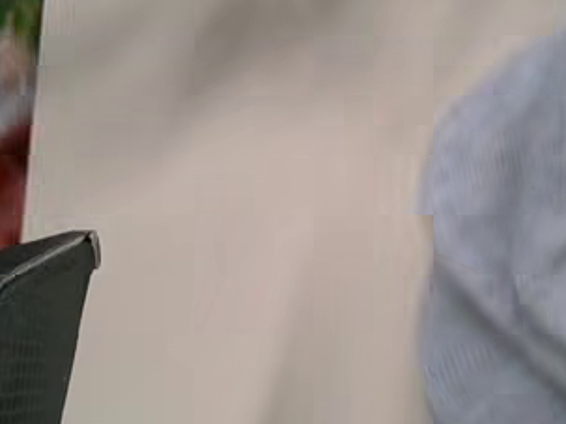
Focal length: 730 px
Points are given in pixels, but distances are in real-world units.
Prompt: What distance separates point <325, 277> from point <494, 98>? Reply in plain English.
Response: roughly 7.3 centimetres

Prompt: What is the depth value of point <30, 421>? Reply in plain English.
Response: Depth: 8.0 centimetres.

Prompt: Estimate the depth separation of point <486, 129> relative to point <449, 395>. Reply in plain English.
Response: Around 4.4 centimetres deeper.

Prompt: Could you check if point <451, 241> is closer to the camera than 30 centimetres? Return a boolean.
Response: True

